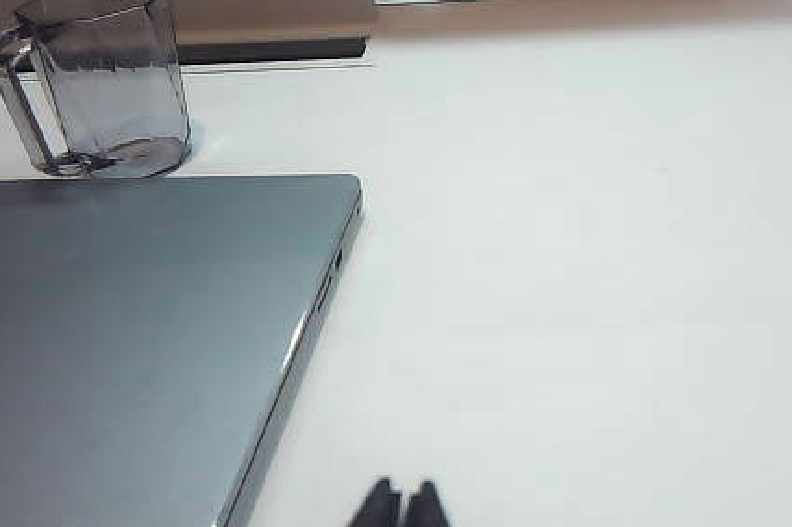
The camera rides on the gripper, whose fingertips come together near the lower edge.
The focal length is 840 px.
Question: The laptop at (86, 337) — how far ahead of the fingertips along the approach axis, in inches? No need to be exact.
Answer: It's 8 in.

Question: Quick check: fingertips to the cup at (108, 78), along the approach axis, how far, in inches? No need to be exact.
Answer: Approximately 14 in.

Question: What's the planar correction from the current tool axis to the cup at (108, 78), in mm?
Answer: The in-plane displacement from the gripper axis to the cup at (108, 78) amounts to 207 mm to the left and 111 mm down.

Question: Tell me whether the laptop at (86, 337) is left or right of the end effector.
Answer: I'm going with left.

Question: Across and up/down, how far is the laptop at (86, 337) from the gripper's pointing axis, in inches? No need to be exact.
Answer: It's 6 in to the left and 6 in down in the gripper's frame.

